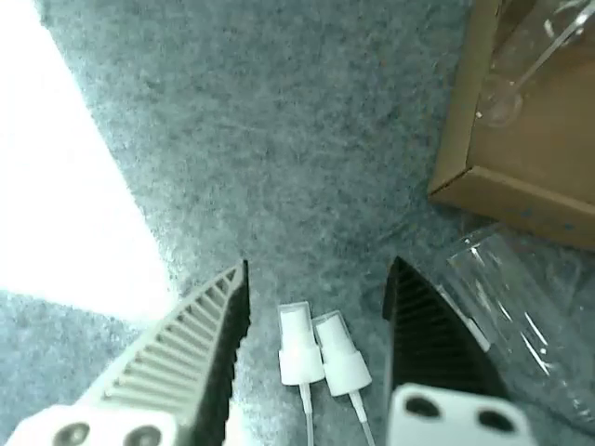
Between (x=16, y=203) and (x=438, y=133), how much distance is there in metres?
0.251

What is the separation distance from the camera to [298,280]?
235 millimetres

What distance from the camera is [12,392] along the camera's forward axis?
21.7cm

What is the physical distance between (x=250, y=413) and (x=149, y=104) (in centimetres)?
18.7

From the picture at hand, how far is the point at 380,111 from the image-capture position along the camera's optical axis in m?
0.260

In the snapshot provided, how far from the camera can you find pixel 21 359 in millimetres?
220

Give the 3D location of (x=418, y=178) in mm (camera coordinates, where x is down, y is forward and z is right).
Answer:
(-29, 251, 74)

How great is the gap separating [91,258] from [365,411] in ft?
0.560

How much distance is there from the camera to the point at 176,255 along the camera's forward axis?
0.236m

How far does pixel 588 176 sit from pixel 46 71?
0.338 meters

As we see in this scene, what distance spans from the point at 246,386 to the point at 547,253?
18.4 centimetres

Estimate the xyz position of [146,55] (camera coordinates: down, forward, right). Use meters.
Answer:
(-0.107, 0.263, -0.093)

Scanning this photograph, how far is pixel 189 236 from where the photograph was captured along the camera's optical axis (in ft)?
0.782

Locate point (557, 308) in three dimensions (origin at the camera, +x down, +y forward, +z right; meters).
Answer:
(0.046, 0.234, 0.145)

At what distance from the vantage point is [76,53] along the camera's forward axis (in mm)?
262

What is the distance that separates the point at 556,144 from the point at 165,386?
0.268 m

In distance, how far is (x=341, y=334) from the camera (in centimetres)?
22.1

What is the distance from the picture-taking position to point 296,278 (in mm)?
235
